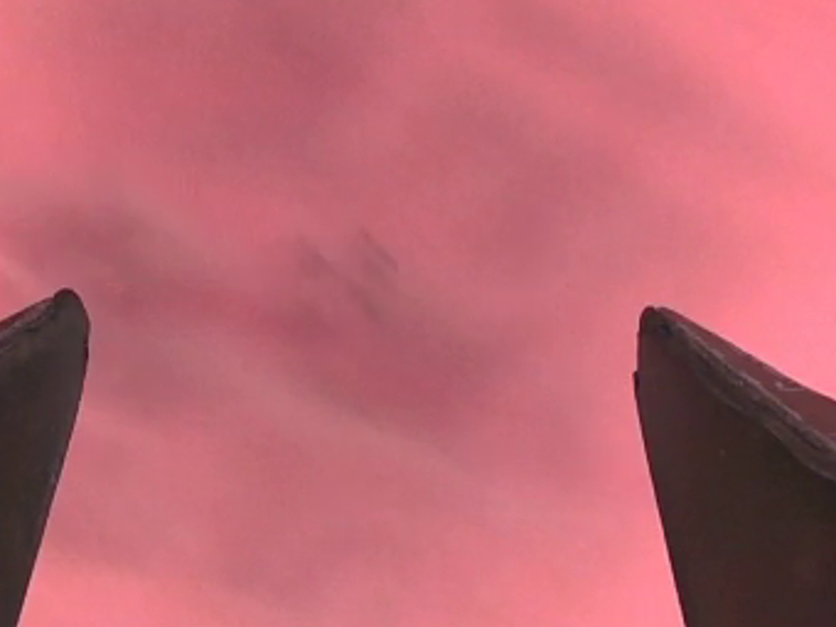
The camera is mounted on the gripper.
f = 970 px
Moving forward 0.1m along where it's aimed, does the hand stay short of the cloth at pixel column 384, row 1? Yes or no?
=> no
In which direction and by how much should the end effector translate sideways to align with the cloth at pixel column 384, row 1 in metres?
=> right: 0.003
